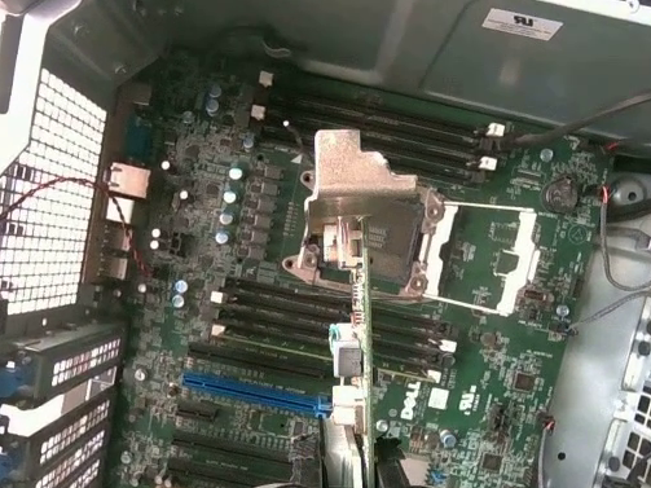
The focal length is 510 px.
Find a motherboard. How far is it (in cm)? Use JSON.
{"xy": [238, 303], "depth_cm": 32.7}
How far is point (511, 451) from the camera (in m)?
0.342
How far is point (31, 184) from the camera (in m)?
0.228
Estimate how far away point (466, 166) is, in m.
0.321
